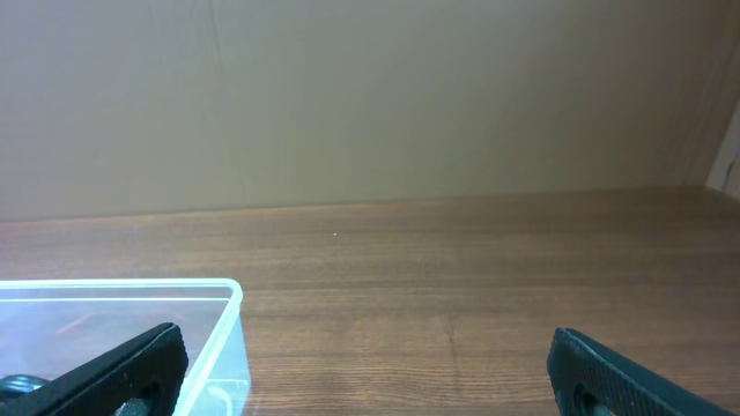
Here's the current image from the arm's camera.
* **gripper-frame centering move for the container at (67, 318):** left 0.252 m; down 0.143 m
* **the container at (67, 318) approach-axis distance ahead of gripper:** 0.171 m
